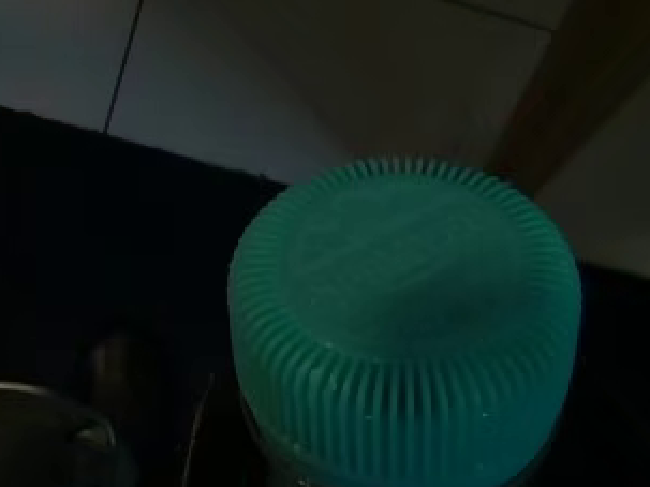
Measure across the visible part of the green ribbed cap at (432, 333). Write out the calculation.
Physical size ≈ 2.8 cm
Endpoints: (232, 333), (575, 333)
Size in the image = 575 - 232 = 343 px
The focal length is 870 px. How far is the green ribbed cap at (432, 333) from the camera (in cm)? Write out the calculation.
Distance from the camera = focal length · physical size / size in the image = 870 · 2.8 / 343 = 7.1 cm
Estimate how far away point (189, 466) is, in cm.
7.5
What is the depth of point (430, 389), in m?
0.064
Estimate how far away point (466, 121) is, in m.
0.653
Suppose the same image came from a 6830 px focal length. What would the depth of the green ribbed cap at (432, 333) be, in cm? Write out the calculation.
Distance from the camera = focal length · physical size / size in the image = 6830 · 2.8 / 343 = 55.8 cm
